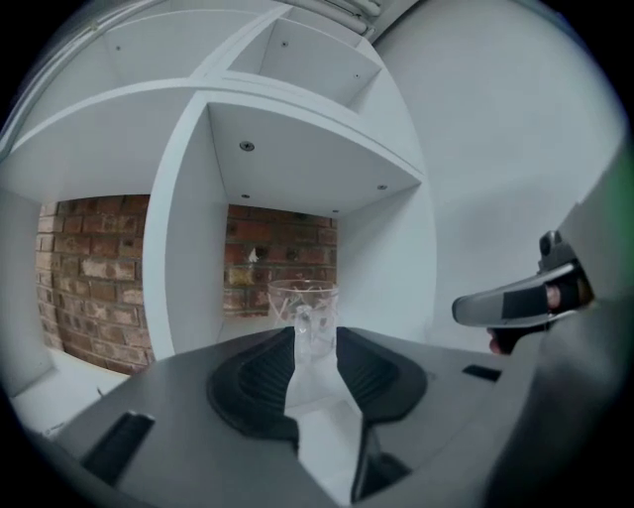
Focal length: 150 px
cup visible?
yes

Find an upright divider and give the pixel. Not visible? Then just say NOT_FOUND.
(187, 247)

